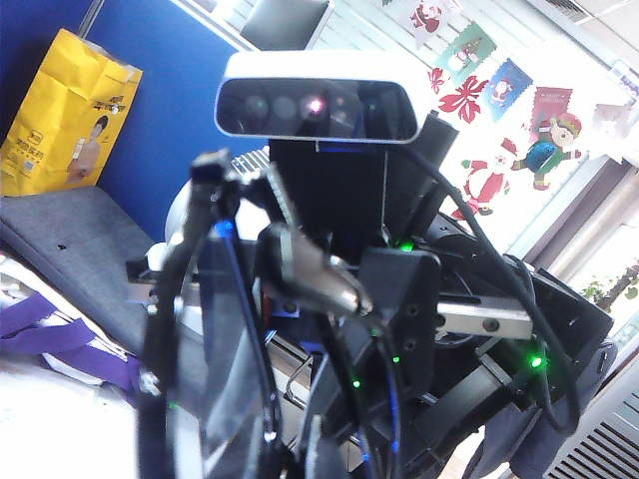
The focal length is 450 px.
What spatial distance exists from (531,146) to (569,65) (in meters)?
0.397

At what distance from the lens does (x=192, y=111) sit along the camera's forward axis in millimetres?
827

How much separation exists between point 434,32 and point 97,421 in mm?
2134

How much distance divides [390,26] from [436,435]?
208.0cm

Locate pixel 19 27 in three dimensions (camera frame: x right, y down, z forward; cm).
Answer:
(-46.7, -32.3, 68.3)

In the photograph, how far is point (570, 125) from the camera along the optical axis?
2.162 meters

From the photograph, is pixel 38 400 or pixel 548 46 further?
pixel 548 46

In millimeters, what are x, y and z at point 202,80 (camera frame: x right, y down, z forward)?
(-226, -288, 816)

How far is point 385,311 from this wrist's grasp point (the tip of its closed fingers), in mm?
74

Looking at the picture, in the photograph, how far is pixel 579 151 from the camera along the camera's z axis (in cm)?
218.7

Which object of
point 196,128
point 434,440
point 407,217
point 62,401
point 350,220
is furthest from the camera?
point 196,128

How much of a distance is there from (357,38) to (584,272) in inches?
68.03

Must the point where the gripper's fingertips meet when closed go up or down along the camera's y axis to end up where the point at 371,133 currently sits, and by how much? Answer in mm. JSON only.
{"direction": "up", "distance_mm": 74}

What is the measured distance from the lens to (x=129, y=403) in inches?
23.16

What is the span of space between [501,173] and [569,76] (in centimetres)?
52.9

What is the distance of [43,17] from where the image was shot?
71.3 cm

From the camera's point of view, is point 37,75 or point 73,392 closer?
point 73,392

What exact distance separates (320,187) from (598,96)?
2.418 m

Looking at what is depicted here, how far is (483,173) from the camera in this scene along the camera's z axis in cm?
221.8

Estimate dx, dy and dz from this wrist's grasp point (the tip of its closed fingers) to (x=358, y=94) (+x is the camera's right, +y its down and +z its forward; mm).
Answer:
(19, -85, 51)

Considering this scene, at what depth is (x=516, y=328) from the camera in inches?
7.32

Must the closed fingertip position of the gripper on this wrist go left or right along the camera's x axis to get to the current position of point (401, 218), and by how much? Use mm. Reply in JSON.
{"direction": "right", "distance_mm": 50}

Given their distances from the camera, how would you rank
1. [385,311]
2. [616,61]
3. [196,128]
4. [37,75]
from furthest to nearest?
1. [616,61]
2. [196,128]
3. [37,75]
4. [385,311]

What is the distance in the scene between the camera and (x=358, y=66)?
14.5cm

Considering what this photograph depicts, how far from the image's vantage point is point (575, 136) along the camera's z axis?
2171 mm

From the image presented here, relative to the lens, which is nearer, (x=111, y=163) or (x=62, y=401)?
(x=62, y=401)

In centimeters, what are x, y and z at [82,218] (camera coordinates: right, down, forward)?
(-38.6, -3.6, 71.7)
